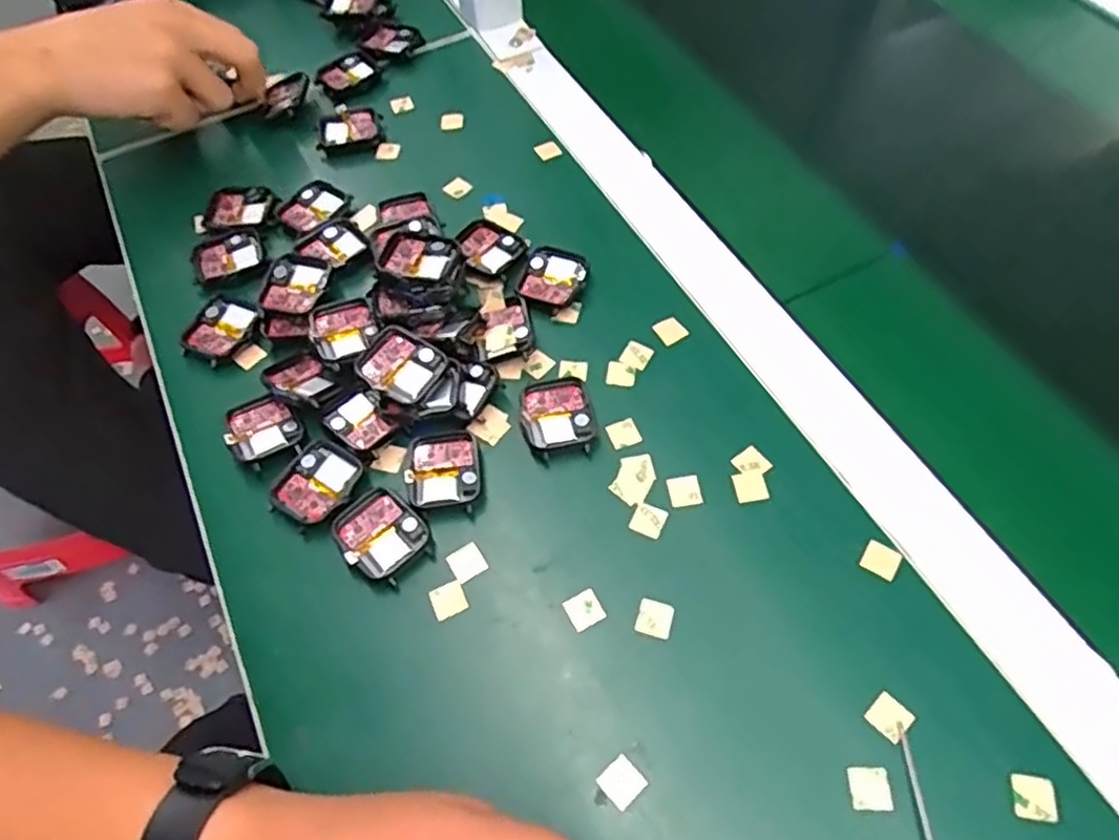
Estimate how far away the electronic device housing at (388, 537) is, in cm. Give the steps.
Endpoints: (337, 516), (396, 586)
True size ≈ 4.5 cm
Apparent size = sqrt((396 - 337)^2 + (586 - 516)^2) = 92 px
Focal length ≈ 730 px
Distance = focal length * true size / apparent size = 730 * 4.5 / 92 = 35.7 cm
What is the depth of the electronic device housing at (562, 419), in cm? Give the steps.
Endpoints: (544, 382), (544, 462)
True size ≈ 4.3 cm
Apparent size = 462 - 382 = 80 px
Distance = focal length * true size / apparent size = 730 * 4.3 / 80 = 39.2 cm
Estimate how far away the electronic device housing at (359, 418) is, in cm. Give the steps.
Endpoints: (341, 398), (376, 449)
True size ≈ 3.3 cm
Apparent size = sqrt((376 - 341)^2 + (449 - 398)^2) = 62 px
Distance = focal length * true size / apparent size = 730 * 3.3 / 62 = 38.9 cm
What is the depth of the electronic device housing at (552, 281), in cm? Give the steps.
Endpoints: (523, 268), (585, 287)
True size ≈ 3.9 cm
Apparent size = sqrt((585 - 523)^2 + (287 - 268)^2) = 65 px
Distance = focal length * true size / apparent size = 730 * 3.9 / 65 = 43.8 cm
